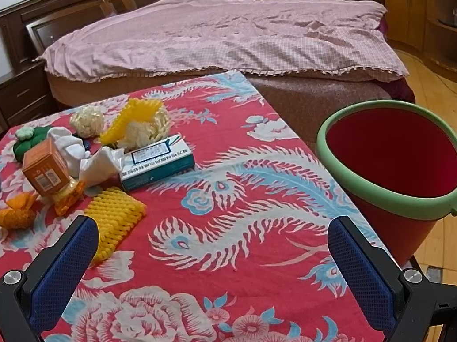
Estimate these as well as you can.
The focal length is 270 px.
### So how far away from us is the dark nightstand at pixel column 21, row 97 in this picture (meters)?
1.432 m

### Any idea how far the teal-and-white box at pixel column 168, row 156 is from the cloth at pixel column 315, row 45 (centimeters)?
65.9 cm

